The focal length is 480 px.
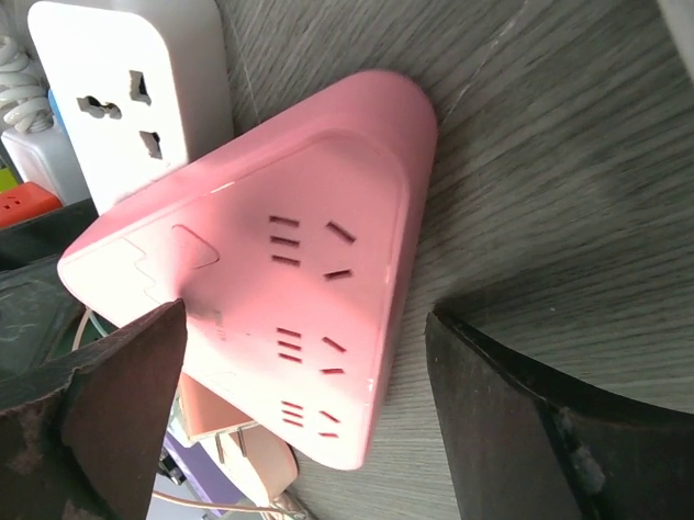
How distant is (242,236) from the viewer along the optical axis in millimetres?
118

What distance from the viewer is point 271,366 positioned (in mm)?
153

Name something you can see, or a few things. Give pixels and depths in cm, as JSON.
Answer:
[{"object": "pink plug", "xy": [231, 420], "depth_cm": 24.9}, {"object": "white socket block", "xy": [132, 97], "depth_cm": 14.3}]

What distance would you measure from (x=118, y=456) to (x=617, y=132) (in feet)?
0.392

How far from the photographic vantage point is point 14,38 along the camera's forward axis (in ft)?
0.907

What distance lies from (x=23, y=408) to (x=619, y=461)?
0.079 metres

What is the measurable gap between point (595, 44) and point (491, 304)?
7.0 cm

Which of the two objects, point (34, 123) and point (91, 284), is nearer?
point (91, 284)

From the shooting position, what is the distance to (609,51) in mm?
87

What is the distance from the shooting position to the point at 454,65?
108 millimetres

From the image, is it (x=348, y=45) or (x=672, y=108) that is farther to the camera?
(x=348, y=45)

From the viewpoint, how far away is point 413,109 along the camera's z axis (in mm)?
106

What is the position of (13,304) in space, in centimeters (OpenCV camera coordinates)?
(-12.6, 1.7, 16.9)

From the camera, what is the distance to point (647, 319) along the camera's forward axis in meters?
0.109

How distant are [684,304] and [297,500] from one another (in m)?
0.344

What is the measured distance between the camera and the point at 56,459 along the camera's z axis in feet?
0.239

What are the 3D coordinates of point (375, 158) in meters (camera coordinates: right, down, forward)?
(0.005, -0.020, 0.093)

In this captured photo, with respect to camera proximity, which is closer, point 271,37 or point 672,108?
point 672,108
